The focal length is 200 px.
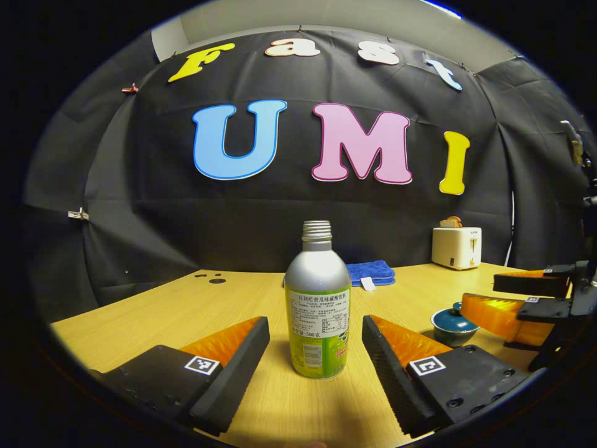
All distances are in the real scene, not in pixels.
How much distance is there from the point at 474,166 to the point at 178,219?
1.158 metres

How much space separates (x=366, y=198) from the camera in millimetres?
579

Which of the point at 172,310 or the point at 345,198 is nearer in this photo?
the point at 172,310

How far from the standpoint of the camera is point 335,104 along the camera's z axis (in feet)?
1.711

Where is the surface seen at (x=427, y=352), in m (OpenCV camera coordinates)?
(0.070, 0.082, 0.071)

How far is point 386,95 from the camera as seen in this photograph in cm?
52.0

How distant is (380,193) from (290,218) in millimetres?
295

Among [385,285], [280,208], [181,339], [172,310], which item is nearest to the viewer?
[181,339]

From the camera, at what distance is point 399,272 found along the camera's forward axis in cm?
56.6

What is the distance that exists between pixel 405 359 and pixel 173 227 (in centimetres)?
73.3

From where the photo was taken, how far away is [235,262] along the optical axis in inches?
24.54

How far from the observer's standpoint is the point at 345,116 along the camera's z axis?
1.716ft

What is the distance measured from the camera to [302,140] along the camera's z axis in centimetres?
54.6

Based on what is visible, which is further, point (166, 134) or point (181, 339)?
point (166, 134)

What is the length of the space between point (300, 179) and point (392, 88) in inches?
21.48

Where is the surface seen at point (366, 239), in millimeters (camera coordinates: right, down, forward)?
(215, 55, 600)

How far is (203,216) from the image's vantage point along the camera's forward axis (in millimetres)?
595

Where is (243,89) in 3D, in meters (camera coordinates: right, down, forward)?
(-0.205, -0.526, 0.523)

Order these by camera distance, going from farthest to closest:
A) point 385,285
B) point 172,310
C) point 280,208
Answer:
point 280,208 > point 385,285 > point 172,310

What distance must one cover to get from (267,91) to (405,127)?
0.487 meters

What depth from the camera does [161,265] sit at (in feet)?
2.028

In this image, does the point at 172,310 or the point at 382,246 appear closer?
the point at 172,310

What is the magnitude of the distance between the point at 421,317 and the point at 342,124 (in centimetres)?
60.0
